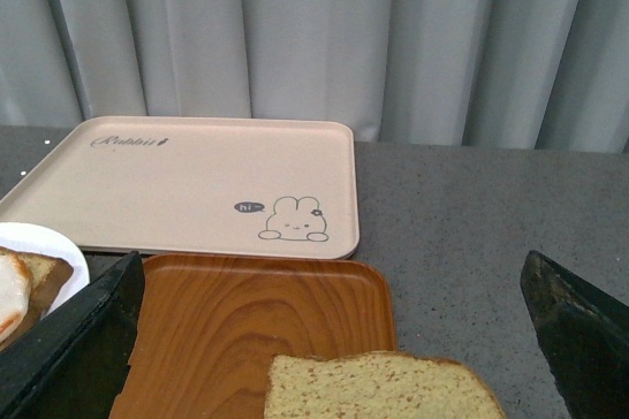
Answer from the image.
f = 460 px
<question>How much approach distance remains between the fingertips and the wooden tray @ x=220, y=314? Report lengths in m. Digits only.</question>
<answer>0.183</answer>
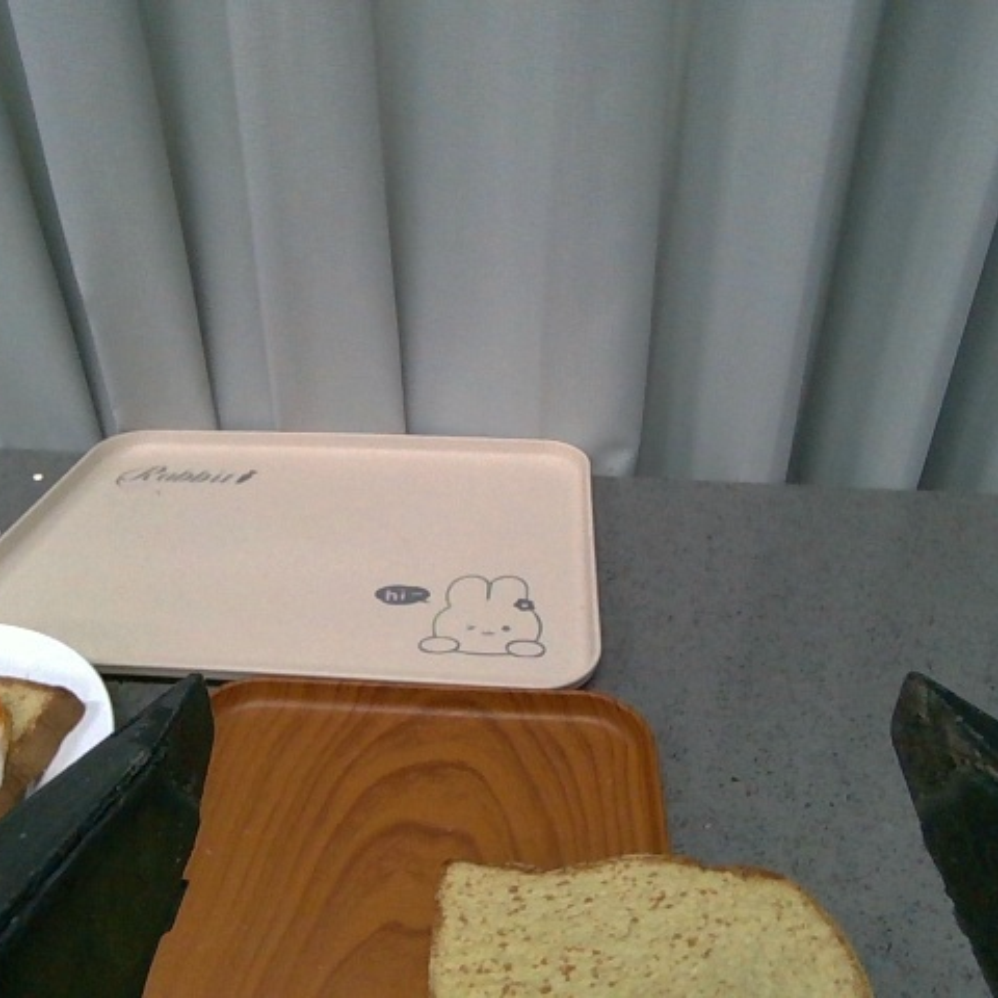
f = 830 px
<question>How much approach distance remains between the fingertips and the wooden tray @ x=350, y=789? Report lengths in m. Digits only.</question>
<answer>0.183</answer>
